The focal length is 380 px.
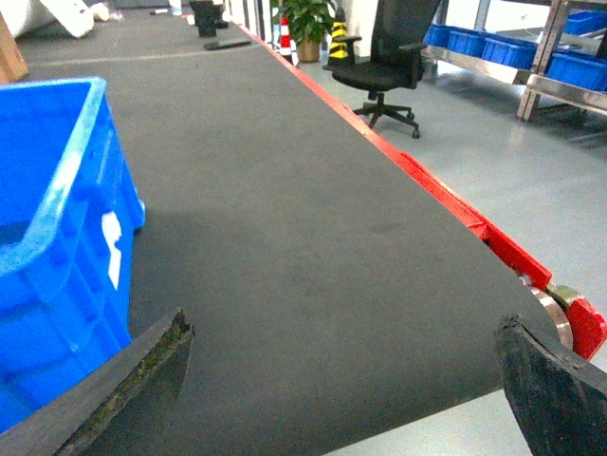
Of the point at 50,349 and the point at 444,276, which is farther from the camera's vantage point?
the point at 444,276

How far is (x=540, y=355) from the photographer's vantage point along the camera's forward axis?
0.277 feet

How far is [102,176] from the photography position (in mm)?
288

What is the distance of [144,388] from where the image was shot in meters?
0.08

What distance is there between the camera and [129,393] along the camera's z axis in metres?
0.07

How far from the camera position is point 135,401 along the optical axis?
0.251 ft

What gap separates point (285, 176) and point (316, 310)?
289 millimetres

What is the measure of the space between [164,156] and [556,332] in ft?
2.08

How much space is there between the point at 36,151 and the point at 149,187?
168 millimetres

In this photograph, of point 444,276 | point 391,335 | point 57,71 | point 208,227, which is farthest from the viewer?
point 57,71

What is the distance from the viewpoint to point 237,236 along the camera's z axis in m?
0.48

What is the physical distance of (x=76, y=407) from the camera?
67 millimetres

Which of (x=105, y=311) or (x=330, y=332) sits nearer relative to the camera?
(x=105, y=311)

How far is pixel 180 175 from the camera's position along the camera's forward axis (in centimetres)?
61.8

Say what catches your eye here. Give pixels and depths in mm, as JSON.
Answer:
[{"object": "red edge strip", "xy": [455, 214], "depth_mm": 518}]

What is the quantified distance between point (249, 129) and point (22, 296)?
2.095 ft

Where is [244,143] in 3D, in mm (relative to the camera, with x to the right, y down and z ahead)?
(-124, -174, 719)

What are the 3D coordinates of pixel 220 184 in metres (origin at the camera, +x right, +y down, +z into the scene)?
(-0.138, -0.079, 0.587)
